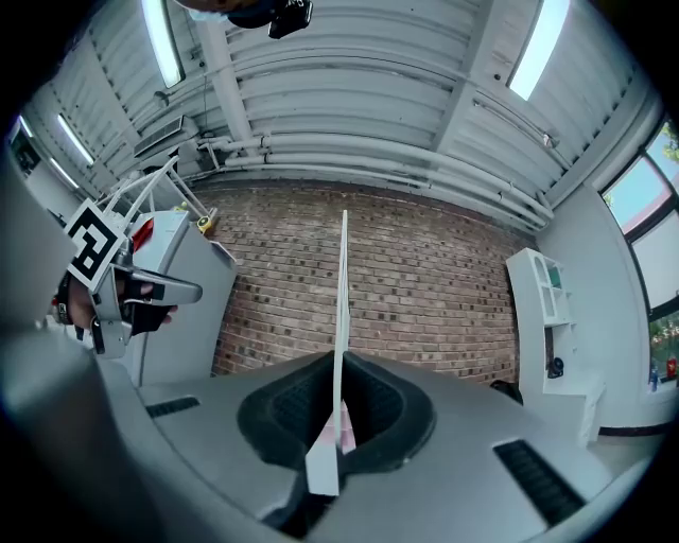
Question: Which is at a greater distance from the camera, the spot at <239, 299> or the spot at <485, 242>?
Answer: spot at <485, 242>

Question: Which is at a greater distance from the camera, the spot at <226, 355> or the spot at <335, 230>?
Answer: spot at <335, 230>

Question: Q: distance between the spot at <436, 231> and the spot at <485, 242> (millimeters)? Number only.
Answer: 599

Question: camera to the spot at <473, 154> distance pls
Use millimeters. Number only.
Answer: 1146

Question: Taking 2000 mm as the threshold, is the spot at <400, 257> beyond it from the camera?
Answer: no

Question: Checking: how far is the spot at <436, 231> from my camera right now (millimeters)? Number only.
Answer: 1266

